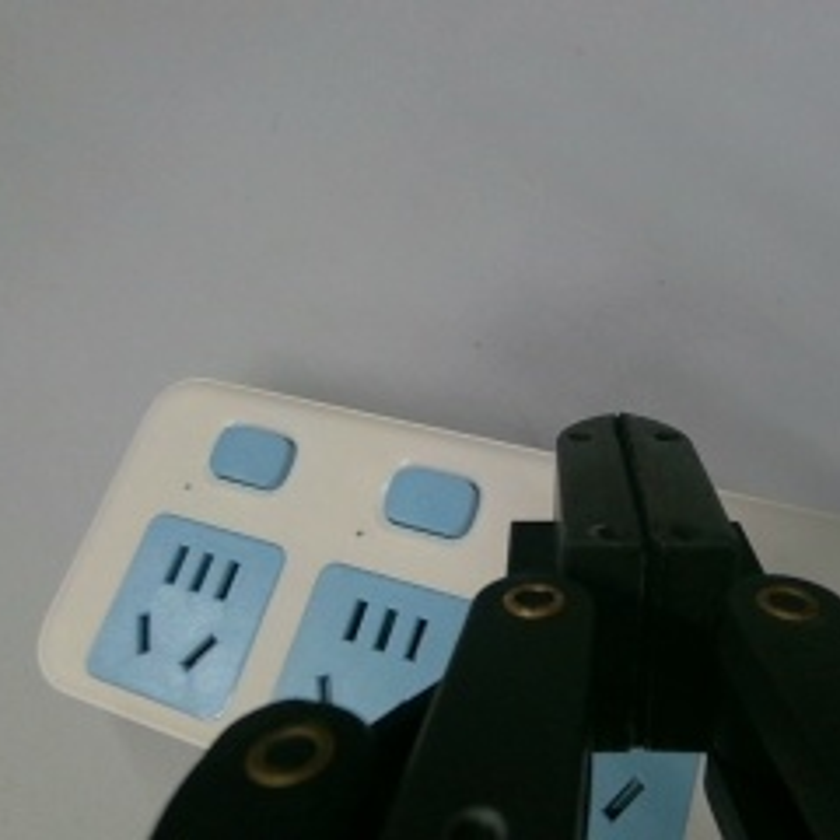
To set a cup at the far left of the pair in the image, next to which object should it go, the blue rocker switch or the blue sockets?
The blue sockets
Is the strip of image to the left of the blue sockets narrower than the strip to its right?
Yes
